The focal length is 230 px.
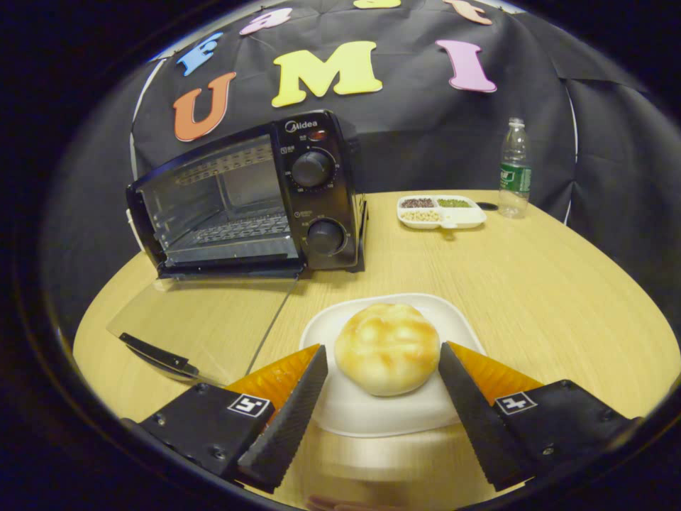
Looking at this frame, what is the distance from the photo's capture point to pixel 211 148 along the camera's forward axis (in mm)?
190

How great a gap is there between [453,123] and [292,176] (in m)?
0.625

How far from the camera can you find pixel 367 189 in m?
0.690

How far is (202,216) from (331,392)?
42.5cm

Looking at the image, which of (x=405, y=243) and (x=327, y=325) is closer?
(x=327, y=325)

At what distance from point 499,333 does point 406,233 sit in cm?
22.8

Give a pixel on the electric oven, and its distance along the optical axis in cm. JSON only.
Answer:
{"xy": [250, 199], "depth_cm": 44.9}

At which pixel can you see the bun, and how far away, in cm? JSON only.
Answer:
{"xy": [387, 347], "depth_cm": 12.3}

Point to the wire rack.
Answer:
(236, 228)

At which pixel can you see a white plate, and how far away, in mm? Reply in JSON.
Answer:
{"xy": [350, 411], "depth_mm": 120}

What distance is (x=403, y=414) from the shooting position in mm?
110

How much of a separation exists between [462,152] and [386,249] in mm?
538

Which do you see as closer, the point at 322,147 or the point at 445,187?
the point at 322,147

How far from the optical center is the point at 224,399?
0.069 m

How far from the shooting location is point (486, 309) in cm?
18.0

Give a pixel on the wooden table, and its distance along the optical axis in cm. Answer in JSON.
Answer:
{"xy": [562, 284], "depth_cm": 17.1}

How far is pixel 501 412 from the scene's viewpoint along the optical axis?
0.048 m

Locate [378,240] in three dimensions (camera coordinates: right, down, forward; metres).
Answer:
(0.056, -0.025, 0.338)

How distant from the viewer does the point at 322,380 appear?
12.8cm

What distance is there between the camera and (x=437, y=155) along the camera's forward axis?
23.40 inches

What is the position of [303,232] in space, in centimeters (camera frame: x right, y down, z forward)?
(-4.0, -2.8, 24.1)

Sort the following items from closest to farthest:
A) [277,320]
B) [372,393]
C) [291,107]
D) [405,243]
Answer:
[372,393]
[277,320]
[405,243]
[291,107]
